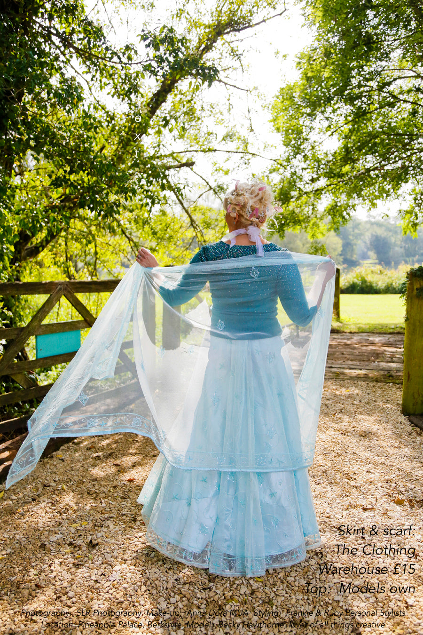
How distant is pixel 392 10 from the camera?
22.7 feet

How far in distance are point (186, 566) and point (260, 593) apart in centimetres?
44

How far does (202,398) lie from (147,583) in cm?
100

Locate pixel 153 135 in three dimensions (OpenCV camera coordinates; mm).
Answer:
(-783, -2451, 5680)

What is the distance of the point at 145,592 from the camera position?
216cm

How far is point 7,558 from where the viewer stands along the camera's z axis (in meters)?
2.46

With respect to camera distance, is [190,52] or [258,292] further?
[190,52]

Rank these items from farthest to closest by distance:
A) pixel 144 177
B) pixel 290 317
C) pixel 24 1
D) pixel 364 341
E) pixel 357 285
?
pixel 357 285, pixel 364 341, pixel 144 177, pixel 24 1, pixel 290 317

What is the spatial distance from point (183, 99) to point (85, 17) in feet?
7.19

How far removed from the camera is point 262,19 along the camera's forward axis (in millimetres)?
6797

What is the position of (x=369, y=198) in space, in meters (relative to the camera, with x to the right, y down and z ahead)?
(3.44, -2.59, 9.18)

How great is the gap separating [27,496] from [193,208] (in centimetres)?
528

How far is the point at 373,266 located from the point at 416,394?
23102mm

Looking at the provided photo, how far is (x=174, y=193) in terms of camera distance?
18.7ft

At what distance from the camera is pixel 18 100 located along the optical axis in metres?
3.76

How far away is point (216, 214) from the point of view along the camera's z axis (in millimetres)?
7555

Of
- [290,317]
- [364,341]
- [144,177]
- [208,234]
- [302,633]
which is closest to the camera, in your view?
[302,633]

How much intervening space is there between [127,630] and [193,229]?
612cm

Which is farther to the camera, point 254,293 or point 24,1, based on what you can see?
point 24,1

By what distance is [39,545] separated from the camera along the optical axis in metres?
2.58

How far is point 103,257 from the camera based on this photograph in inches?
268

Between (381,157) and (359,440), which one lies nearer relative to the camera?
(359,440)

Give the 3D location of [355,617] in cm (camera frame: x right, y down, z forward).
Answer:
(69, 143, 201)
